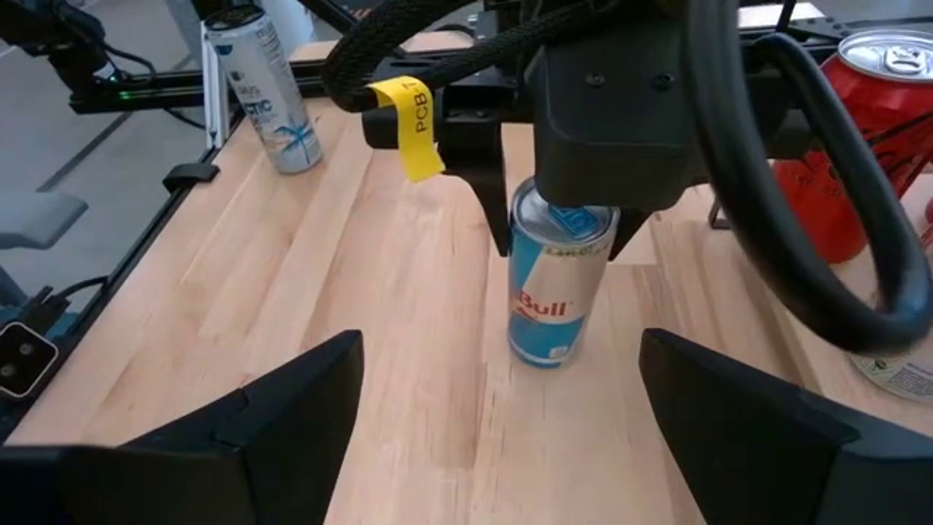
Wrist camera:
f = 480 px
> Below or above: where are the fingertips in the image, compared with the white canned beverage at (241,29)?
Below.
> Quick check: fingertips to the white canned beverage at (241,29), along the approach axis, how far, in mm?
About 358 mm.
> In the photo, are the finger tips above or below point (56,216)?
Below.
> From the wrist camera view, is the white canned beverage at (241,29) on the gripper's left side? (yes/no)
Yes.
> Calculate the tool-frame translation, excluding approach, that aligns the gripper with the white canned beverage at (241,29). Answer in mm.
Left 204 mm, up 103 mm.
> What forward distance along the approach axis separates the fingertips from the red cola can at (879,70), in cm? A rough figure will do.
About 14 cm.
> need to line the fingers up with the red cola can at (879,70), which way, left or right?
Right.
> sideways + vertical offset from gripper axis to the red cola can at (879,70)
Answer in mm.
Right 186 mm, up 63 mm.
